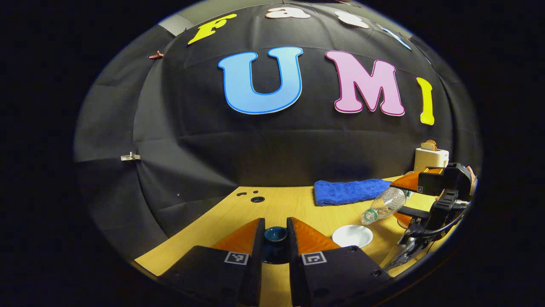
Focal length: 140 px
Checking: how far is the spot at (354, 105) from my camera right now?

383 millimeters

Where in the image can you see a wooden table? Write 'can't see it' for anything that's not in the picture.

(281, 204)

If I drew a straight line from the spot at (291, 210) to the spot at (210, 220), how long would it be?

255 millimeters

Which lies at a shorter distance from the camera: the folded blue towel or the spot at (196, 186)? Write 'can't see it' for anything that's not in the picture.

the folded blue towel

